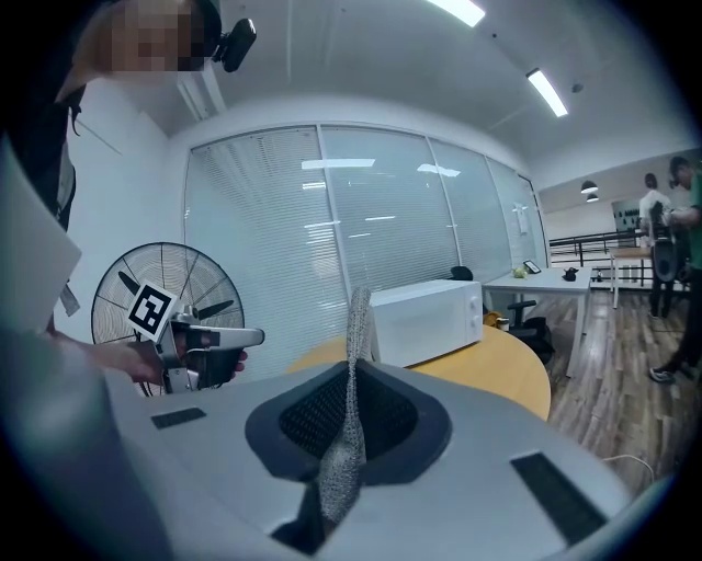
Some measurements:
[request] Looking from the camera, how much further away is point (484, 283) than the cloth located at (358, 329) in metres?
[reply] 1.37 meters
[request] Looking from the camera, how much further away is point (402, 237) than point (450, 324) in metres?
[reply] 0.69 meters
[request] Looking from the camera, how much further away is point (476, 244) than point (357, 138) in metres?
[reply] 0.31 meters
[request] Please tell me the depth of point (431, 138) as seen from the camera. In metres, please.
[reply] 1.36 meters
